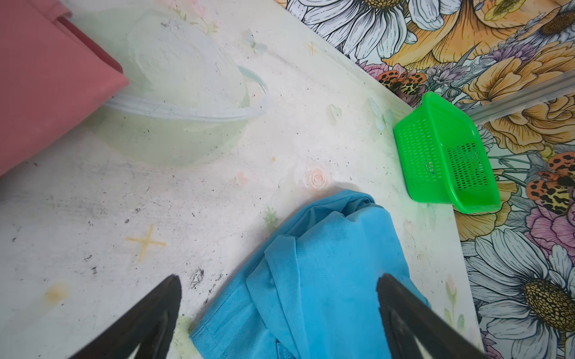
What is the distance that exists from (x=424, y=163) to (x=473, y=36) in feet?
1.00

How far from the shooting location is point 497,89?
60.2 centimetres

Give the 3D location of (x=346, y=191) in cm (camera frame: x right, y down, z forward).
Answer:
(11.1, 2.9, 33.6)

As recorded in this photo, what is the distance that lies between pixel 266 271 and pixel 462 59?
685 millimetres

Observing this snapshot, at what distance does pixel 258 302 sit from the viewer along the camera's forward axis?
217 millimetres

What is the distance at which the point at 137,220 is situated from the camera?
0.634ft

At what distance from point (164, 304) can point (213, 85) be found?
255 mm

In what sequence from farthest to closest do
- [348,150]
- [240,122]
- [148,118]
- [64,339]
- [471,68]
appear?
[471,68]
[348,150]
[240,122]
[148,118]
[64,339]

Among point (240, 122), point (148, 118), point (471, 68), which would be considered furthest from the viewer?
point (471, 68)

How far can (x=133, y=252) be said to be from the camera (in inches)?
7.31

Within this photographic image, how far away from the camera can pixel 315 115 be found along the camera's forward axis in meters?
0.38

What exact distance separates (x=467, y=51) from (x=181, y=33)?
25.55 inches

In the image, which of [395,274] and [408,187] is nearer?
[395,274]

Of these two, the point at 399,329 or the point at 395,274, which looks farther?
the point at 395,274

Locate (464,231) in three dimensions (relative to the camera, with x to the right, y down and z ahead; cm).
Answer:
(60.4, 18.0, 66.1)

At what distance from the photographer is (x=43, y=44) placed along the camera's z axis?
140mm

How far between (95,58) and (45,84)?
0.04 m

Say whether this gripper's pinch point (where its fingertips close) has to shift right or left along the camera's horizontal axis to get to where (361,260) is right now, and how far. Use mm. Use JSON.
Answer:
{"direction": "right", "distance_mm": 103}

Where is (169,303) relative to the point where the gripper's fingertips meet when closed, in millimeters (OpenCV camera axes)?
(-46, 1, -9)

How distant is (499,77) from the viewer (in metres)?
0.56

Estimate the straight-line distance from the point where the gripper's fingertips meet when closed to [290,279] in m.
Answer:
0.13

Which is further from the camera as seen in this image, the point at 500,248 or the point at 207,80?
the point at 500,248

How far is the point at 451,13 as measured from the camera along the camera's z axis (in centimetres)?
42.8

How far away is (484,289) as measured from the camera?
1.950 ft

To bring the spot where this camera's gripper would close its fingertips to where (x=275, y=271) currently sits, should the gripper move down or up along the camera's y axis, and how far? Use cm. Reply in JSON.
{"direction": "down", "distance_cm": 4.9}

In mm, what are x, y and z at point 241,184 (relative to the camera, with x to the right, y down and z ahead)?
(-50, 14, 260)

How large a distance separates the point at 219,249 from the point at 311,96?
0.29 metres
